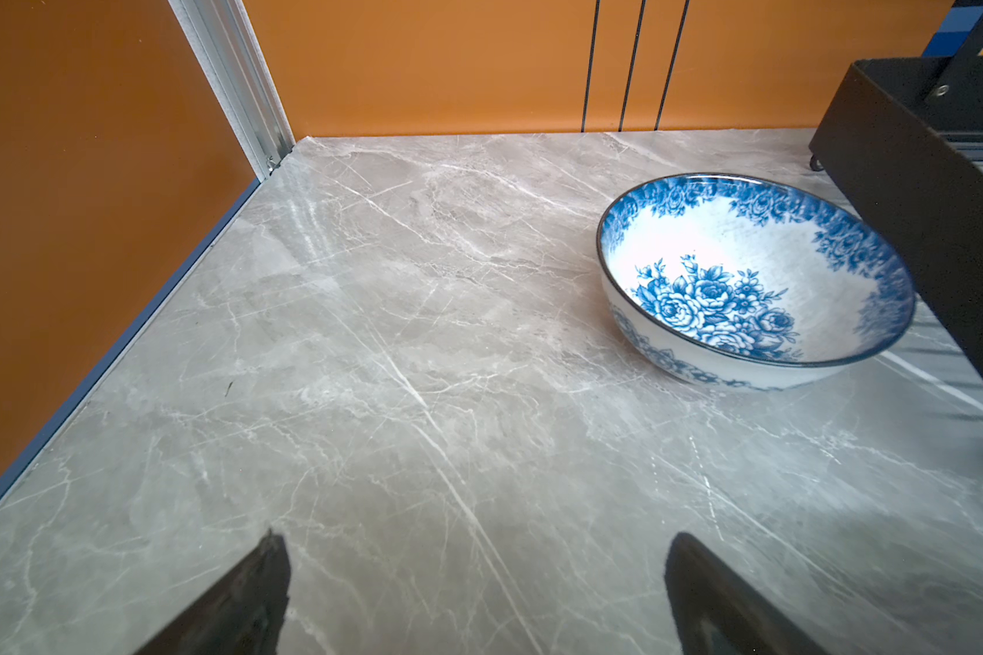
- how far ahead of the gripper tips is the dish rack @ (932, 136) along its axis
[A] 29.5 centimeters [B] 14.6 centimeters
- B
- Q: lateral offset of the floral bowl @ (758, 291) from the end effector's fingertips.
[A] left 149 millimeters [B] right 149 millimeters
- B
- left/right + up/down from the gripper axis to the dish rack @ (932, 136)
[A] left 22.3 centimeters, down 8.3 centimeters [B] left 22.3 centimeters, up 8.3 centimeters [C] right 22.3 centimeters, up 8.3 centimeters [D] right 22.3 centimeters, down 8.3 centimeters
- C
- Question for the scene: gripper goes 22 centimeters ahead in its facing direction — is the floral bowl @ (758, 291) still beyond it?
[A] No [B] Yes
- A
